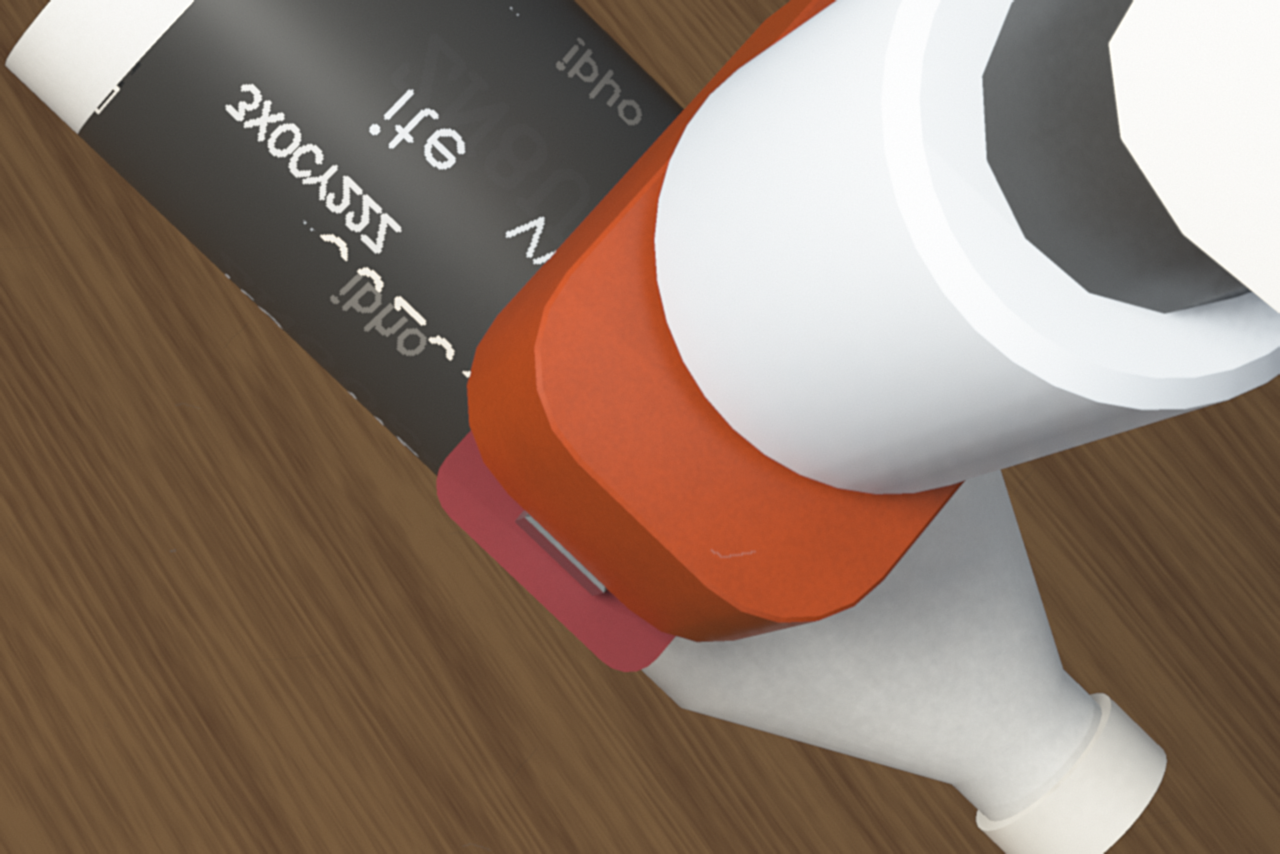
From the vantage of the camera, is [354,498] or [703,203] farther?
[354,498]

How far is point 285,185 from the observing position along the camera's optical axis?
1.531ft

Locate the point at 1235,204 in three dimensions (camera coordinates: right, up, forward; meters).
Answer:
(0.053, 0.020, 0.285)

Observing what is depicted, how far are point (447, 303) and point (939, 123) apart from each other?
143 millimetres

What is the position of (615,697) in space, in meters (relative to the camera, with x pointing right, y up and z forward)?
(-0.011, -0.123, 1.447)

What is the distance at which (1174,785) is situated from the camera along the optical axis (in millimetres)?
1417

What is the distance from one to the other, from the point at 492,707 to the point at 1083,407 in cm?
111.1

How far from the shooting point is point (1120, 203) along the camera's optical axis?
0.322 meters

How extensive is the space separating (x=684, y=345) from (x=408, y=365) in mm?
81

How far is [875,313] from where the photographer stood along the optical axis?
0.356 m

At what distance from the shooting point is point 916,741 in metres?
0.499

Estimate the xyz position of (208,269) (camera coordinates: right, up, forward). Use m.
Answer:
(-0.214, 0.078, 1.579)

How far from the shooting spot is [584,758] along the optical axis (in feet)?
4.693

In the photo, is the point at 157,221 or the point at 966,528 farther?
the point at 157,221

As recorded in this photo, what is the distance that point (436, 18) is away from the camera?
1.528ft

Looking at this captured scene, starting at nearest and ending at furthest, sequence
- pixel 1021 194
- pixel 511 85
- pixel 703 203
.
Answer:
pixel 1021 194
pixel 703 203
pixel 511 85

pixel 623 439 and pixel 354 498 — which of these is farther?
pixel 354 498

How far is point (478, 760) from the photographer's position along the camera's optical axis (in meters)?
1.431

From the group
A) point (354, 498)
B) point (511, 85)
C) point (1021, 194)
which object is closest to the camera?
point (1021, 194)

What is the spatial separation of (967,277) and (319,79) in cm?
15.1

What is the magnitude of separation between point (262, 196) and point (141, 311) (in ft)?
3.655

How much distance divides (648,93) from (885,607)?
0.283ft

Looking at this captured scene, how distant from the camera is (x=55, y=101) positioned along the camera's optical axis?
1.576 ft
